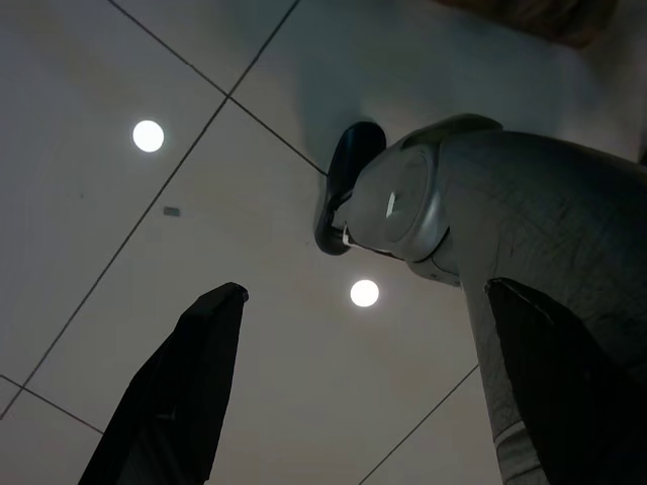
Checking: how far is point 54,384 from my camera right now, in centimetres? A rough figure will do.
67 cm
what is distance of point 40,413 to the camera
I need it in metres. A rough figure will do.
0.67 m
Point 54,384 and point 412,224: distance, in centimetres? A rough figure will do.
70 cm
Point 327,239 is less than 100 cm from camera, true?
yes
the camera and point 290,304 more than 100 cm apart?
no
